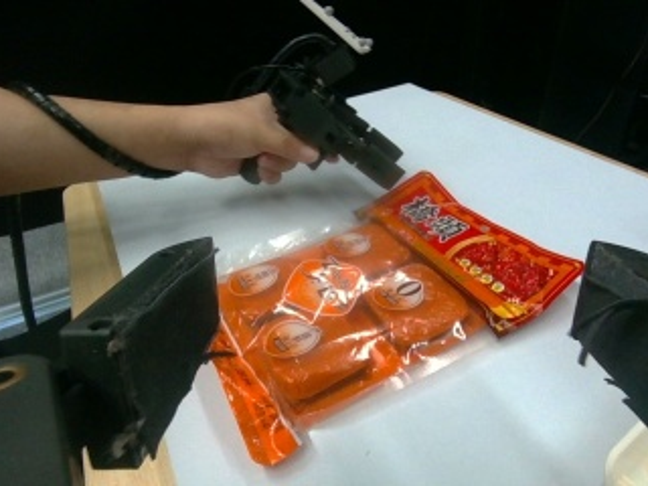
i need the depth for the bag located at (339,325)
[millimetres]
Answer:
300
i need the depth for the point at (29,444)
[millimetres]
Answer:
50
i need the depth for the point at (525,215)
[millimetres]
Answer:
402
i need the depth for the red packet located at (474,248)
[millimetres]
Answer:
342
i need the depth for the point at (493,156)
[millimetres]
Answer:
501
